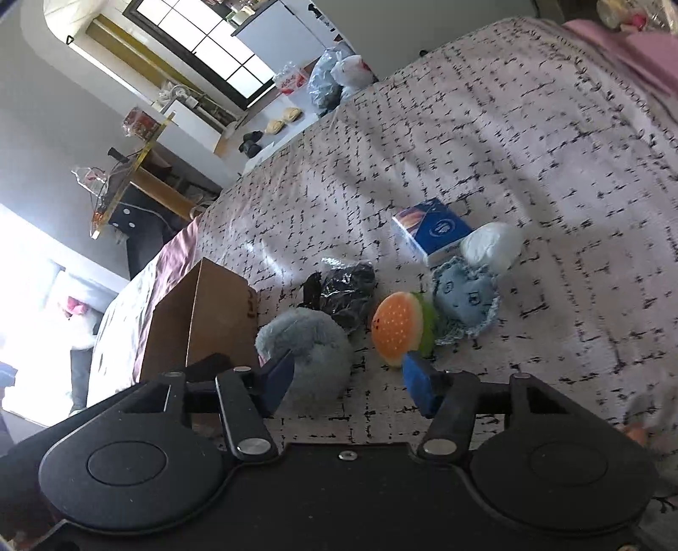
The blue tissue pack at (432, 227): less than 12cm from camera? No.
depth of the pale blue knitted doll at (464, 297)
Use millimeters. 206mm.
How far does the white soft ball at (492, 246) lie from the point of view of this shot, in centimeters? 20.7cm.
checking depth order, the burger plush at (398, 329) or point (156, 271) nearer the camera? The burger plush at (398, 329).
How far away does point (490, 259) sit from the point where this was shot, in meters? 0.207m.
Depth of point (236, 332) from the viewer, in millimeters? 343mm.
